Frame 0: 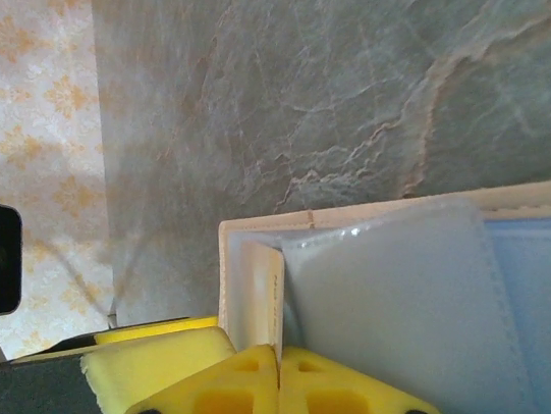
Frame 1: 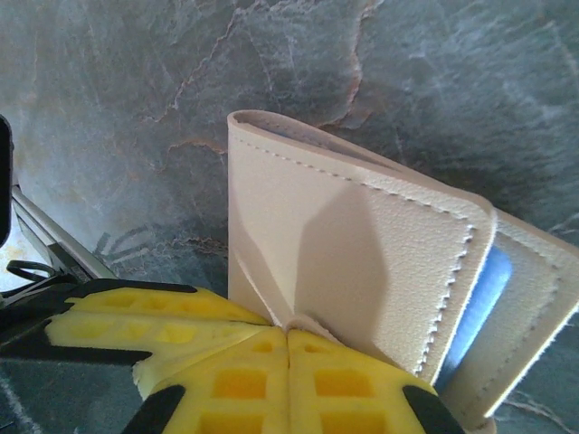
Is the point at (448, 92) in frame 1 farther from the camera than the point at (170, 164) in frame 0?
No
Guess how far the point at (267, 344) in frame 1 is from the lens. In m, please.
0.082 m
